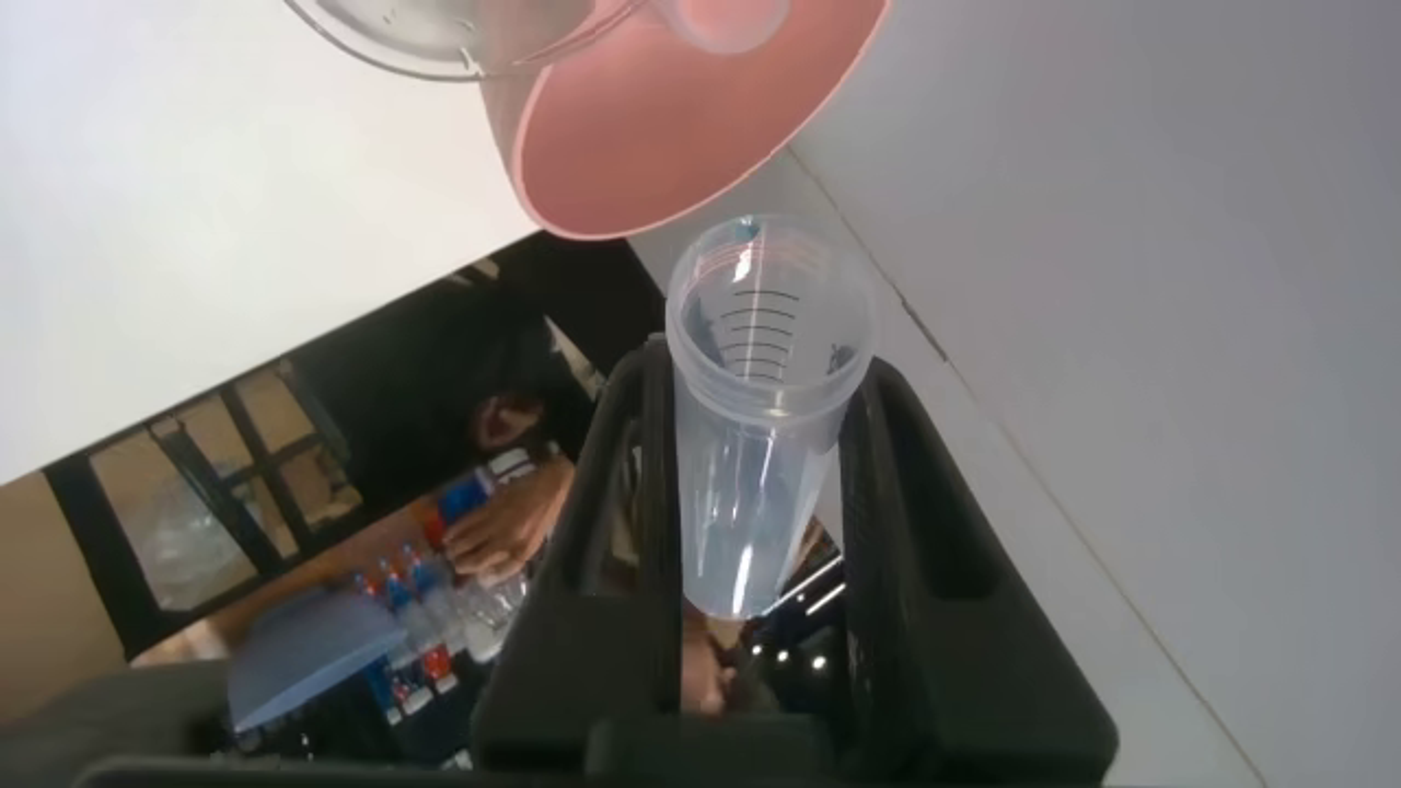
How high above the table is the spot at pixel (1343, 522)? About 32.4cm
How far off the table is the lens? About 19.2cm
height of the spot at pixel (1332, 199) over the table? About 21.5cm
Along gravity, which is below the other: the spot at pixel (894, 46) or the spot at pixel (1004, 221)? The spot at pixel (894, 46)
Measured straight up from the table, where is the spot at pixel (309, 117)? About 0.0cm
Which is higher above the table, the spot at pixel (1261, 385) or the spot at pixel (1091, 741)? The spot at pixel (1261, 385)
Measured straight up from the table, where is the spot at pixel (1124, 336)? About 22.3cm
